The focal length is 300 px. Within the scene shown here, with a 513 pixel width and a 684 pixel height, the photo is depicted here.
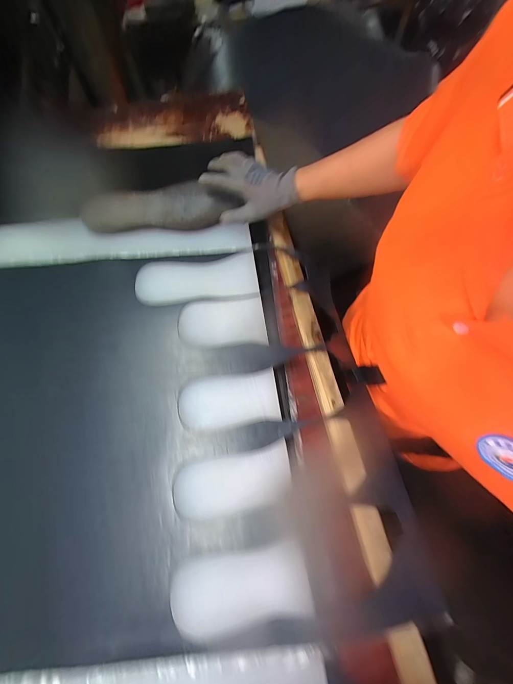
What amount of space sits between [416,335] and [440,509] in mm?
1552

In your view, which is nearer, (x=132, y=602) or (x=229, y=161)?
(x=132, y=602)

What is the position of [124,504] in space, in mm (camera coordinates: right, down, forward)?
(-171, 211, 390)

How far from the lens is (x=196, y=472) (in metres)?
0.40

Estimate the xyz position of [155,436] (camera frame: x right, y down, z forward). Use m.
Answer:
(-0.140, 0.130, 0.415)

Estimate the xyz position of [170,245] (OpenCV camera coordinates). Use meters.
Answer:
(-0.152, -0.171, 0.530)

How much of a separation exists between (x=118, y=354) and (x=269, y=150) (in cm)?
86.2

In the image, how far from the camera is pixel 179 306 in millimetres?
488

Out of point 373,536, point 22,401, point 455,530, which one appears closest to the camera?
point 373,536

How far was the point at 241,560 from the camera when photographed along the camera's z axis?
37.1 centimetres

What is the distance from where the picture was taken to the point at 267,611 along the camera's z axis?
1.147 ft

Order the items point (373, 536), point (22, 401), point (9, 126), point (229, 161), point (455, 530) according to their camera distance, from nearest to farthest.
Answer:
point (373, 536) → point (22, 401) → point (229, 161) → point (9, 126) → point (455, 530)

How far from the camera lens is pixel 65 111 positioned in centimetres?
73.8

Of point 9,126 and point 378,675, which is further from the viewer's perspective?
point 9,126

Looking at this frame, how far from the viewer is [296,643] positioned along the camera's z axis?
1.099 ft

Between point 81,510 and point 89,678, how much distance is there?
164 mm

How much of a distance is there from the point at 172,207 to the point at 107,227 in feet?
0.41

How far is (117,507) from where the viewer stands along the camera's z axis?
38.9 cm

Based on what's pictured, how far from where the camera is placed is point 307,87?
1.03 metres

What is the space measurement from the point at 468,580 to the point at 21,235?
1.97m

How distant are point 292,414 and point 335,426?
0.07 m

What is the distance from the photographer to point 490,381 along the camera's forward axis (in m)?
0.23

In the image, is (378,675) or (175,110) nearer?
(378,675)
